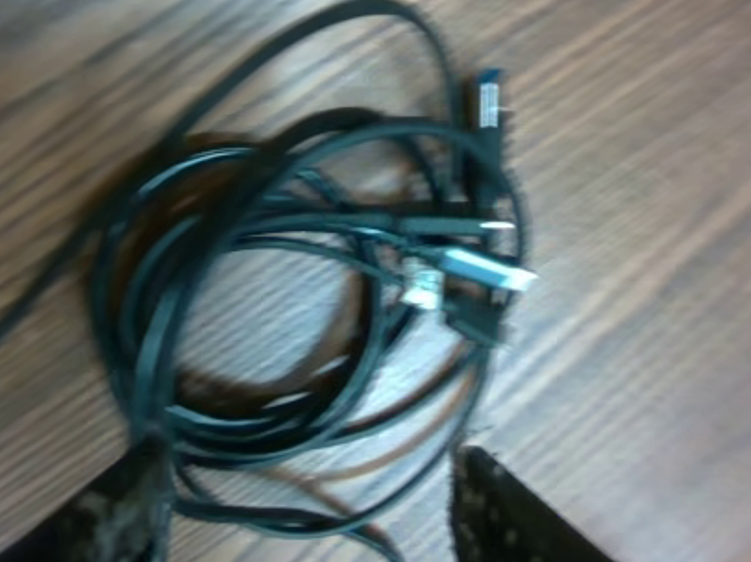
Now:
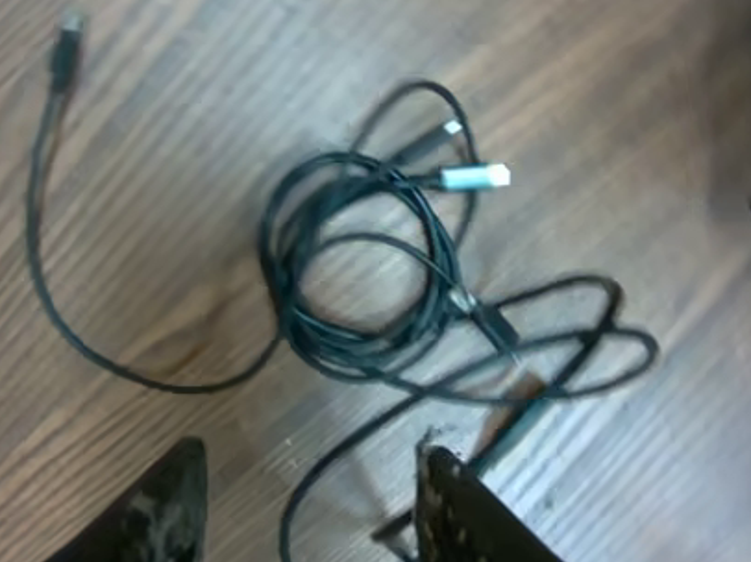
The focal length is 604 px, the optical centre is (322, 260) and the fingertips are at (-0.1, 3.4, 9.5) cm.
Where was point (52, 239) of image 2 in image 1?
out of view
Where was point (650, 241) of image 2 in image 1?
[691, 112]
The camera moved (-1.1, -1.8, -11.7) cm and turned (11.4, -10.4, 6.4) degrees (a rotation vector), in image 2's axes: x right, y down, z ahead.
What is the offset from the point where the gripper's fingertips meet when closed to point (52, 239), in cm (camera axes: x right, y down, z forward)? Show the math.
Match in image 1: out of view, so can't triangulate
Depth by eye ≈ 26.9 cm
Right of the camera = (x − centre x) × depth ÷ focal length = (52 − 322) × 26.9 ÷ 604 = -12.0 cm
Down from the camera = (y − centre y) × depth ÷ focal length = (239 − 260) × 26.9 ÷ 604 = -0.9 cm
From the fingertips = (right, down, depth) − fingertips = (-12.0, -0.9, 26.9) − (-0.1, 3.4, 9.5) = (-11.9, -4.3, 17.4) cm
Between the fingers? no
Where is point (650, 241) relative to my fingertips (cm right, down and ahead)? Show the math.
Match in image 1: (691, 112)
Lens distortion: small
Without the rotation = (691, 112) rotated by (-11.4, 10.4, -6.4) degrees = (828, 173)
Parallax in x = 828 − 650 = 178 px
Pixels from centre = 828 − 322 = 506 px
Depth = (focal length × move right − pixels from centre × move ahead) ÷ parallax = (604 × (-1.1) − 506 × (-11.7)) ÷ 178 = (-664.4 − (-5920.2)) ÷ 178 = 5255.8 ÷ 178 = 29.5 cm
Right of the camera = (x − centre x) × depth ÷ focal length = (650 − 322) × 29.5 ÷ 604 = 16.0 cm
Down from the camera = (y − centre y) × depth ÷ focal length = (241 − 260) × 29.5 ÷ 604 = -0.9 cm
From the fingertips = (right, down, depth) − fingertips = (16.0, -0.9, 29.5) − (-0.1, 3.4, 9.5) = (16.1, -4.3, 20.0) cm
Between the fingers? no
